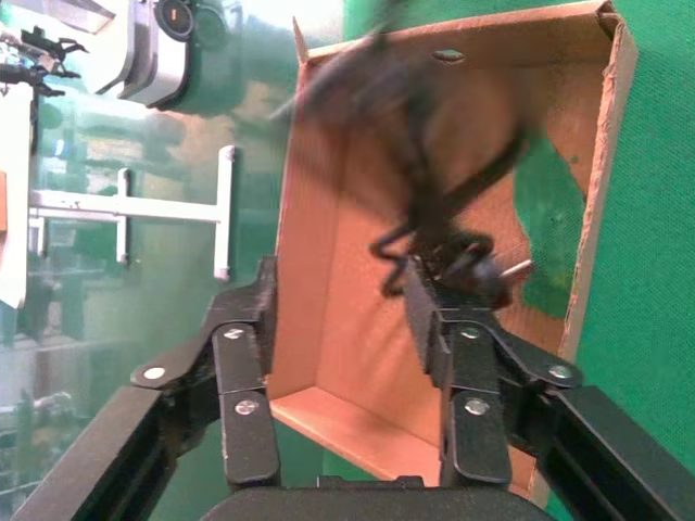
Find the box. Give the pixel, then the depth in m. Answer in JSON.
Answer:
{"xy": [330, 325], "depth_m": 0.351}

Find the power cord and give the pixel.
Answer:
(417, 141)

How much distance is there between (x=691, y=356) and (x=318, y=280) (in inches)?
8.47

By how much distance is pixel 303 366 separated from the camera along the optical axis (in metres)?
0.345

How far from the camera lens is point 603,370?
240mm

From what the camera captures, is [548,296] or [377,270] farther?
[377,270]

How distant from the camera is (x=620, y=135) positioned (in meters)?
0.232

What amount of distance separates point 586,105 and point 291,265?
19.4cm

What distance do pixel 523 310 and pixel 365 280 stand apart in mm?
109

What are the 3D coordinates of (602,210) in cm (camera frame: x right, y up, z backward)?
(11.9, 2.4, -23.1)

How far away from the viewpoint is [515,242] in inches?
10.39

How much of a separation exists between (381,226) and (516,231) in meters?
0.091

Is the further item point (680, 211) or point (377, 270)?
point (377, 270)

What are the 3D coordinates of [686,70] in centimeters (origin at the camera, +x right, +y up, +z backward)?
(14.8, 8.3, -21.7)

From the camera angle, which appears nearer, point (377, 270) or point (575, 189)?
point (575, 189)

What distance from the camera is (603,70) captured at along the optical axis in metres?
0.237

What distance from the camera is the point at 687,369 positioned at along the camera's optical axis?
218mm

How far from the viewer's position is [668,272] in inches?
8.75

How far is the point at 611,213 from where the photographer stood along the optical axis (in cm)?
23.6
